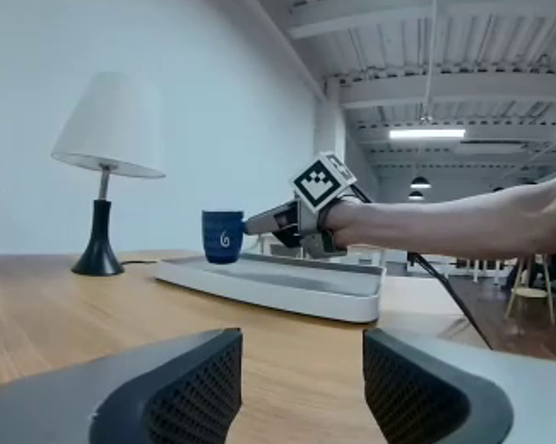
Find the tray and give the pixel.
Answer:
(278,282)

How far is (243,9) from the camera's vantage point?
1660 mm

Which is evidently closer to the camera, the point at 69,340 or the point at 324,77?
the point at 69,340

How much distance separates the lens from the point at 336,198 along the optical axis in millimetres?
384

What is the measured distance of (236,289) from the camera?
0.360 meters

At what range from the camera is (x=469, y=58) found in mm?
2234

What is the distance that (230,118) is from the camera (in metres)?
1.722

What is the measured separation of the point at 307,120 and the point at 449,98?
1883 mm

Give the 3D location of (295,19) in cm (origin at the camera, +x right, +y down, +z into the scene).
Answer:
(14.8, -191.4, 201.2)

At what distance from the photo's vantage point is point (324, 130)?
313.2 centimetres

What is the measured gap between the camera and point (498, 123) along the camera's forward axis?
336.0 cm

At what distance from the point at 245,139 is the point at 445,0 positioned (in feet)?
6.519

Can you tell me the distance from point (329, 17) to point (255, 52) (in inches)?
29.81

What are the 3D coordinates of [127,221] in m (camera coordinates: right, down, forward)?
(-0.729, 0.006, 1.162)

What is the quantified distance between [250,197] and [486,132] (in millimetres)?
4253

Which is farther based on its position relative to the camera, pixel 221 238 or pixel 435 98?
pixel 435 98

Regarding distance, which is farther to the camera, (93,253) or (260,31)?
(260,31)

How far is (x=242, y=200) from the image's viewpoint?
1.938m

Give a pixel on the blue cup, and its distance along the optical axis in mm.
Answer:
[224,236], 434 mm
